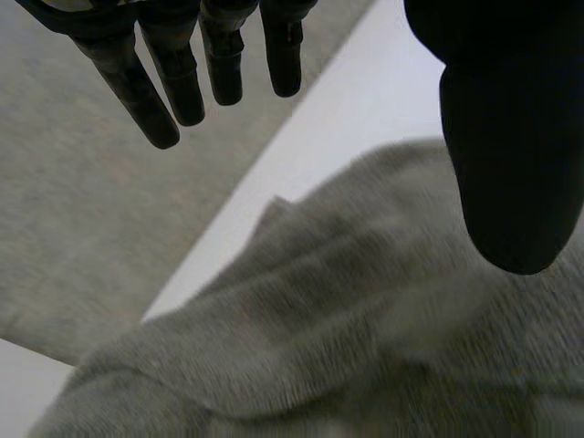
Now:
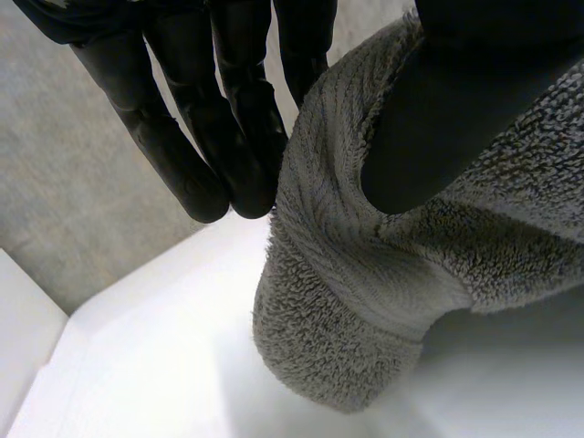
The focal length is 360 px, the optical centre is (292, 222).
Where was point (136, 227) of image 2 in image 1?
[138, 248]
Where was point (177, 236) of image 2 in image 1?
[188, 240]
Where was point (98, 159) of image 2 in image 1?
[59, 185]
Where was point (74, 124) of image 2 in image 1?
[10, 153]
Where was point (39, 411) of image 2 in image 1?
out of view
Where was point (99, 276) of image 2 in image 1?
[119, 320]
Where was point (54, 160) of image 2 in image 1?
[5, 205]
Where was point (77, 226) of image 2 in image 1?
[69, 274]
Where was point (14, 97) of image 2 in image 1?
out of view
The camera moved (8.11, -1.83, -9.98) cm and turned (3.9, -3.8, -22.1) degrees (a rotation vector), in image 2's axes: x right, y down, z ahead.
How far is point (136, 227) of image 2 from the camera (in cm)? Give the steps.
In image 1: (138, 248)
Lens distortion: small
Without the rotation = (138, 248) rotated by (-3.9, 3.8, 22.1) degrees = (162, 217)
Parallax in x = 162 - 136 = 26 px
Pixels from centre = 162 - 292 = -130 px
Depth = (focal length · move right - pixels from centre · move ahead) / parallax = (360 · 8.11 - (-130) · (-9.98)) / 26 = (2919.6 - 1297.4) / 26 = 1622.2 / 26 = 62.4 cm
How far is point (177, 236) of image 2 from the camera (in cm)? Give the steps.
In image 1: (188, 240)
Lens distortion: small
Without the rotation = (188, 240) rotated by (-3.9, 3.8, 22.1) degrees = (209, 228)
Parallax in x = 209 - 177 = 32 px
Pixels from centre = 209 - 292 = -83 px
Depth = (focal length · move right - pixels from centre · move ahead) / parallax = (360 · 8.11 - (-83) · (-9.98)) / 32 = (2919.6 - 828.34) / 32 = 2091.26 / 32 = 65.4 cm
